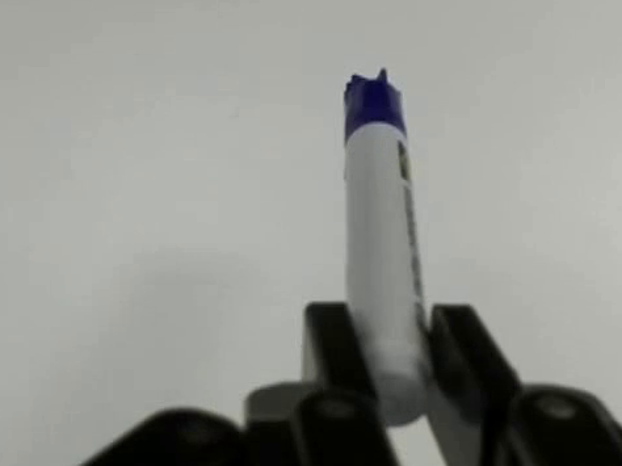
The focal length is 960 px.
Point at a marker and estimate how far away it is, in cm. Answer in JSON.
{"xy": [383, 261], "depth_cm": 18.5}
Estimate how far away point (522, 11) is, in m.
0.44
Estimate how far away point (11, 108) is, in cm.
38.0
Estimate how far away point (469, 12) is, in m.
0.43
